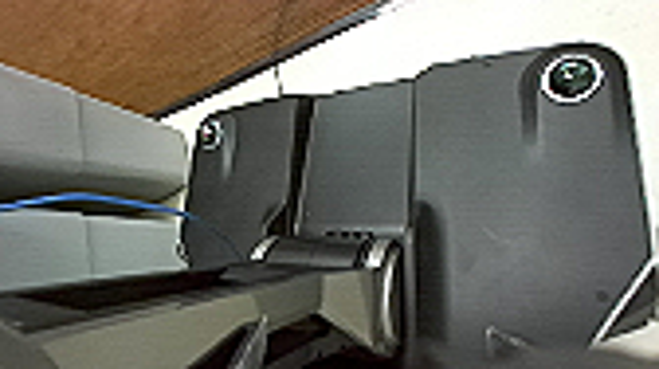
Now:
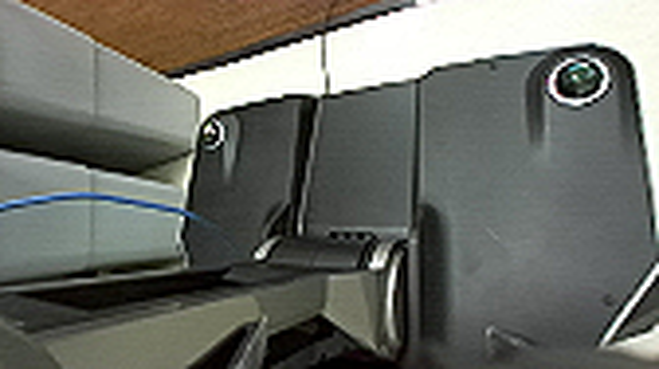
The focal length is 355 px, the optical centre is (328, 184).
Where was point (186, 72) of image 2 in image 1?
[170, 112]
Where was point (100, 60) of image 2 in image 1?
[84, 111]
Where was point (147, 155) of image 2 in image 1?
[139, 196]
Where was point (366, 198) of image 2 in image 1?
[359, 197]
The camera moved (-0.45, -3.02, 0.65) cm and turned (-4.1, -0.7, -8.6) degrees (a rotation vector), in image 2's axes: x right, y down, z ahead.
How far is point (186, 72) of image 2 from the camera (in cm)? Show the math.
Same point in image 1: (170, 112)
Lens distortion: small
Corrected for the turn = (170, 112) rotated by (4.1, 0.7, 8.6) degrees = (187, 63)
Parallax in y = 63 − 72 = -9 px, too small to triangulate
Estimated depth ≈ 102.3 cm
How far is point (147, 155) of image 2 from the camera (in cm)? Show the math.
Same point in image 1: (139, 196)
Lens distortion: small
Corrected for the turn = (139, 196) rotated by (4.1, 0.7, 8.6) degrees = (146, 143)
Parallax in y = 143 − 155 = -12 px
Pixels from centre = 143 − 184 = -41 px
Depth = (focal length × move down − pixels from centre × move ahead) / parallax = (355 × (-3.02) − (-41) × 0.65) / (-12) = (-1072.1 − (-26.65)) / (-12) = -1045.45 / (-12) = 87.1 cm
